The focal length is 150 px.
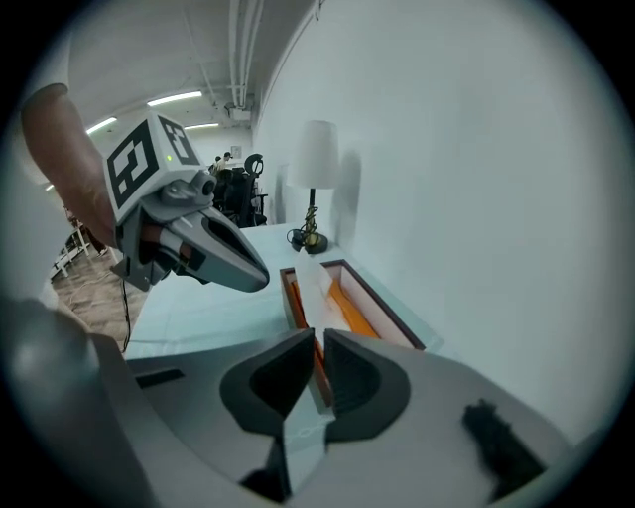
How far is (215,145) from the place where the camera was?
3.720 m

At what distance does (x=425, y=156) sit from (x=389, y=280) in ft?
0.968

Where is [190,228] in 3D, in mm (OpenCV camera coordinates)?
(-105, -20, 102)

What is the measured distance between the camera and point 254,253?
0.162 meters

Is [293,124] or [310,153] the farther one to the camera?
[293,124]

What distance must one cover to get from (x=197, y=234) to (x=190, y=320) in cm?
26.0

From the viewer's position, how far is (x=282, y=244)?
542mm

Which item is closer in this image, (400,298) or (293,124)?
(400,298)

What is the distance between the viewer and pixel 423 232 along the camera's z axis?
0.867 ft

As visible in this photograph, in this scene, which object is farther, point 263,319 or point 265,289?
point 265,289

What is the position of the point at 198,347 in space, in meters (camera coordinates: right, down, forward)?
(-0.208, 0.168, 0.194)

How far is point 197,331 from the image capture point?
220mm

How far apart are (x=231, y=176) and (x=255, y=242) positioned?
4.345 ft

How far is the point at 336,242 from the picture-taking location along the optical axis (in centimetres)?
56.5

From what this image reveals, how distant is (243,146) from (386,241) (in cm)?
579.6

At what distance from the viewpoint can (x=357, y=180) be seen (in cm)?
40.9

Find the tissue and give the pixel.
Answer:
[316,283]

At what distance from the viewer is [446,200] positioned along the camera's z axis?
8.22 inches
